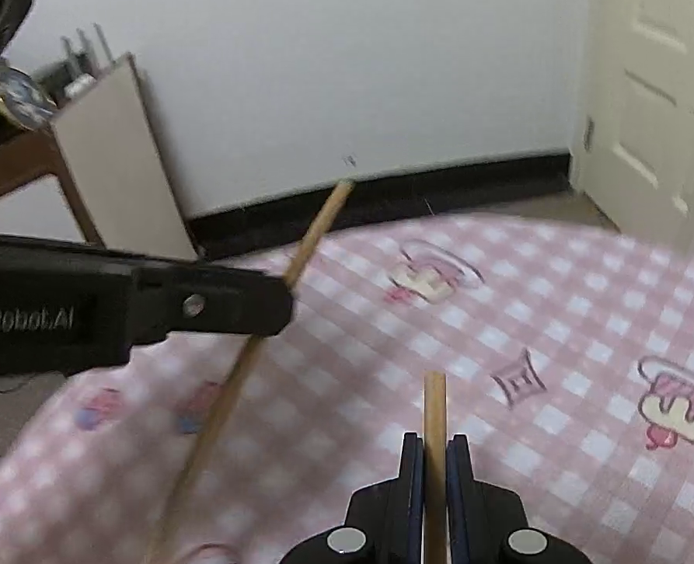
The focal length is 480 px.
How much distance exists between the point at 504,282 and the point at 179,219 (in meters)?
1.37

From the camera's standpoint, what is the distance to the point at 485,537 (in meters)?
0.07

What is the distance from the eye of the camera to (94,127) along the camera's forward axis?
3.006 ft

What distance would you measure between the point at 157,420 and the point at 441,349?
14.6cm

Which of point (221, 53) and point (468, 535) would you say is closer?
point (468, 535)

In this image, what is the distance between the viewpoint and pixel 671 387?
0.602 ft

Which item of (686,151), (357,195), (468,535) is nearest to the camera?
(468,535)

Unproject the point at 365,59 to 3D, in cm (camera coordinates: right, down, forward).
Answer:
(3.3, -66.3, 132.6)

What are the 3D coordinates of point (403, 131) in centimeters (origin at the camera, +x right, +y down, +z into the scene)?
(17.0, -48.7, 149.4)

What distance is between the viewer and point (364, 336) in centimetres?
24.1

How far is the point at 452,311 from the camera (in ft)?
0.80

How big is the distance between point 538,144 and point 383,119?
22.10 inches

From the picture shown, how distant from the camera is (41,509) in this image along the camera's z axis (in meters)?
0.19

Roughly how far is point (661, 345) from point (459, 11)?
1340mm

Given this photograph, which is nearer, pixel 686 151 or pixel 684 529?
pixel 684 529

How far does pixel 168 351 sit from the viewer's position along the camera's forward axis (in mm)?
256

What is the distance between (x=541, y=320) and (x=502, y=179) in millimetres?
1508

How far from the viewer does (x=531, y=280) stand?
25.3 cm

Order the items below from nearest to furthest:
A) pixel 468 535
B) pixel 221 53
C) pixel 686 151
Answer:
pixel 468 535 < pixel 686 151 < pixel 221 53

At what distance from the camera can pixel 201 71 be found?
128.6 cm

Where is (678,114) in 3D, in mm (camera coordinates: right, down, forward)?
(819, -460, 964)

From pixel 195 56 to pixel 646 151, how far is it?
132.2 cm

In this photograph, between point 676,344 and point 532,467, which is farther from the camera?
point 676,344
